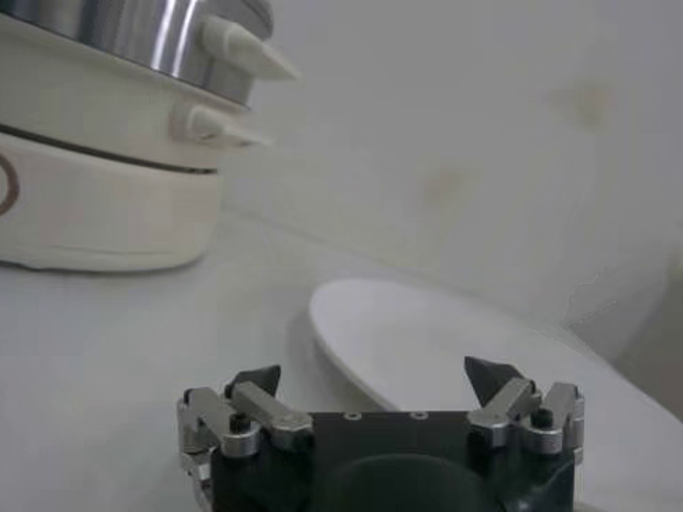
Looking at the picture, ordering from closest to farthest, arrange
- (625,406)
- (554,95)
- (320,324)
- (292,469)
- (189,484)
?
1. (292,469)
2. (189,484)
3. (320,324)
4. (625,406)
5. (554,95)

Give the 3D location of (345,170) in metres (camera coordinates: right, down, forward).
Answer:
(0.006, -0.126, 0.681)

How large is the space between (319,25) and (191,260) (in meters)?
0.432

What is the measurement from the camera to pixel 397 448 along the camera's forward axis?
0.143 metres

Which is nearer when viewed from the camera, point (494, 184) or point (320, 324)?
point (320, 324)

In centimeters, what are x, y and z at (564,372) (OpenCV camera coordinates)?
(20.8, 10.8, 41.8)

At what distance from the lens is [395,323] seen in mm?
411

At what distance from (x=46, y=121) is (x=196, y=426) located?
8.79 inches

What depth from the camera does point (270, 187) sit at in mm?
692

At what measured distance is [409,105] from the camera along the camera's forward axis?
2.162 feet

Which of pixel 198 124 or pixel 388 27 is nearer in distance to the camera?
pixel 198 124

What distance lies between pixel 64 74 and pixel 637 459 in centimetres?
43.3

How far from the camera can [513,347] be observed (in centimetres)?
44.8

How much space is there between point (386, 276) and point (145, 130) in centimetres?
38.3

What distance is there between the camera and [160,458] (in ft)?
0.633

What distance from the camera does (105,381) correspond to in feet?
0.750

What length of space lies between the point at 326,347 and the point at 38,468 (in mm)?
149

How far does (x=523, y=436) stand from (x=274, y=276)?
1.150 ft

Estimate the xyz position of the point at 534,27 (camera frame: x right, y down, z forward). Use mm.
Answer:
(268, -317, 629)

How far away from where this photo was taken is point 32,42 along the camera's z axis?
0.263 meters

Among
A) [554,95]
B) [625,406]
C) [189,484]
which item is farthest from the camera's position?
[554,95]

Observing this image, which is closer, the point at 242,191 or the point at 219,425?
the point at 219,425

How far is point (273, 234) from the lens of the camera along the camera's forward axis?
64.5cm
